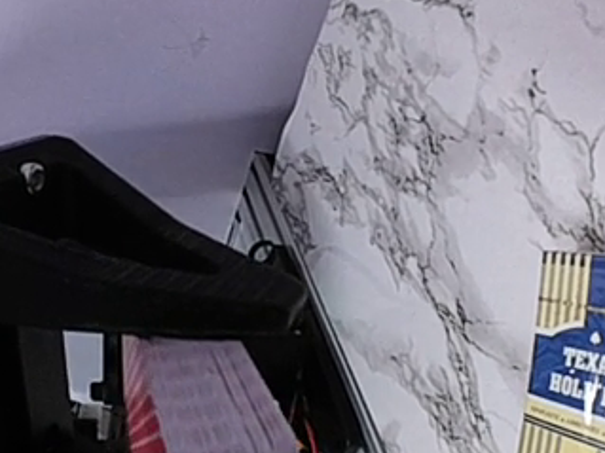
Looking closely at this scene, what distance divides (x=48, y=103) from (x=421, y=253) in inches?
14.27

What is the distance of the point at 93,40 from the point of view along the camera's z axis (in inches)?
20.27

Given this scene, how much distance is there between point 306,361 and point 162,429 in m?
0.391

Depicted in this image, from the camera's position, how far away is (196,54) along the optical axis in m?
0.550

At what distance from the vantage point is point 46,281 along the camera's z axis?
0.098 meters

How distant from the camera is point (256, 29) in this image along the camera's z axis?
0.548 m

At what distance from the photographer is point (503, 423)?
0.281 metres

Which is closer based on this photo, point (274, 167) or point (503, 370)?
point (503, 370)

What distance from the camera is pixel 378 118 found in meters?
0.415

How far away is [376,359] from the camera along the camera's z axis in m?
0.392

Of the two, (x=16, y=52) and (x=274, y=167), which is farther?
(x=274, y=167)

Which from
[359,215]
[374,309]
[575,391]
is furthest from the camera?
[359,215]

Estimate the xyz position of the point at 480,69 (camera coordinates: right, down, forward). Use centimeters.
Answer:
(9.2, -8.1, 32.1)

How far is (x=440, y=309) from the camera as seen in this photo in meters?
0.338

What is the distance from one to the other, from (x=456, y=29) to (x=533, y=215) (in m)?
0.122

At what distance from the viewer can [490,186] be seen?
30.9cm

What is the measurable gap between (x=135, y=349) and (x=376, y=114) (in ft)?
1.112

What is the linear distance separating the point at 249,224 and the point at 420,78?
0.962ft

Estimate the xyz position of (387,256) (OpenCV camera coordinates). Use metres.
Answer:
(0.051, 0.018, 0.392)

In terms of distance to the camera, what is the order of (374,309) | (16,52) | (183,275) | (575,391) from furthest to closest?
1. (16,52)
2. (374,309)
3. (575,391)
4. (183,275)

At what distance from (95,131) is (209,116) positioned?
4.17 inches

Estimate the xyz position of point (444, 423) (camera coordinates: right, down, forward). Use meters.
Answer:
(0.074, 0.101, 0.323)

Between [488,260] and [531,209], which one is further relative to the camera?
[488,260]
